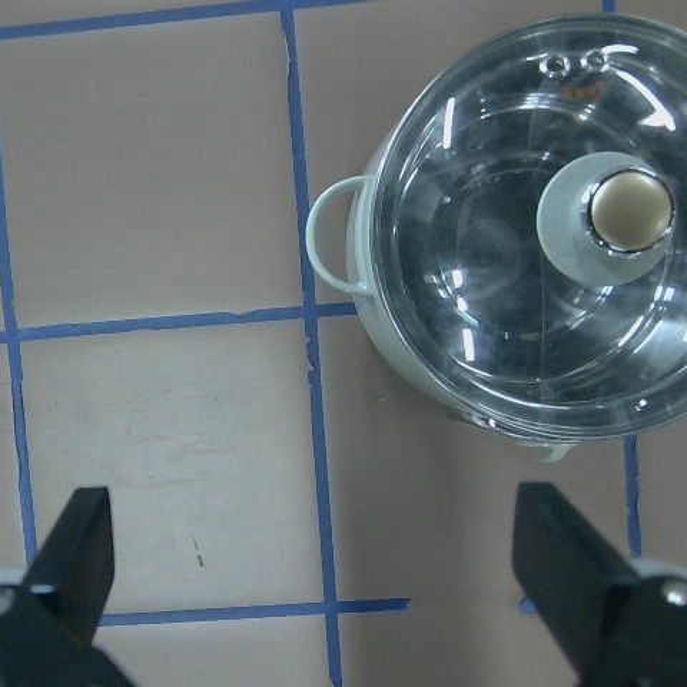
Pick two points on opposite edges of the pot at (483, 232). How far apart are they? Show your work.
Actual span ≈ 22.7 cm
Edges: (508, 35), (508, 434)
Span in pixels = 434 − 35 = 399 px
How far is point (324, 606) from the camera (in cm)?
53.0
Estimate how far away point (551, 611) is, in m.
0.126
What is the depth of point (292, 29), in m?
0.510
